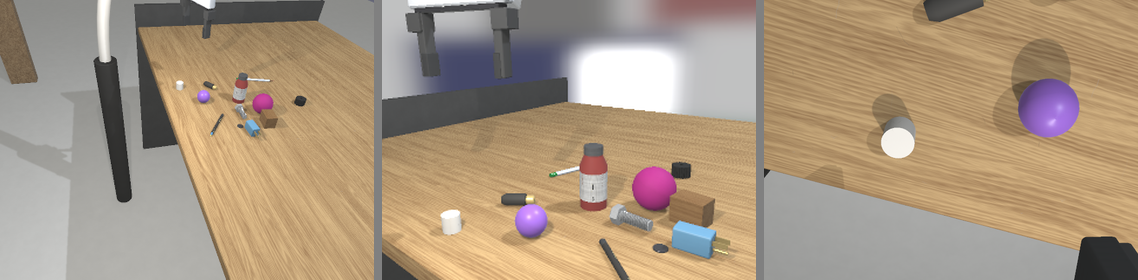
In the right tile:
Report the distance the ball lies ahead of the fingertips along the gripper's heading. around 16.7 cm
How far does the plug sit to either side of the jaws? right 2.6 cm
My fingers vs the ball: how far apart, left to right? right 9.1 cm
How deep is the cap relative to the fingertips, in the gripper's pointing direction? around 18.3 cm
